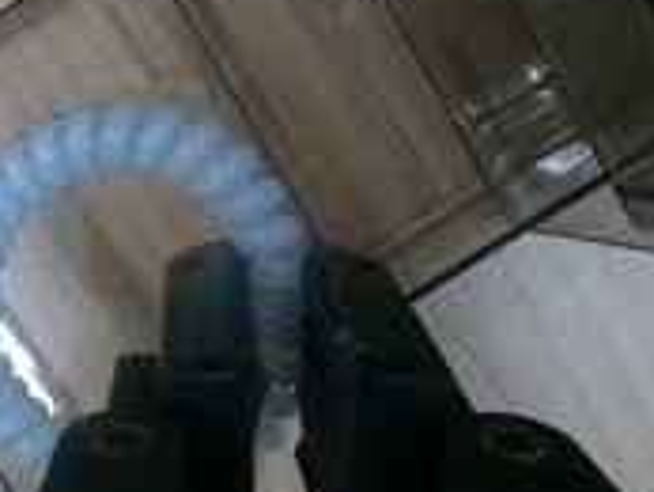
Pixel (73, 164) is at a depth of 9.9 cm.
The 3D distance between pixel (500, 228) and pixel (523, 444) comes to 10.0 cm.
The camera is separated from pixel (652, 440) by 18.8 cm.
Out of pixel (523, 444) and pixel (500, 228), closest to the camera is pixel (523, 444).
The camera is separated from pixel (368, 357) by 8.1 cm.
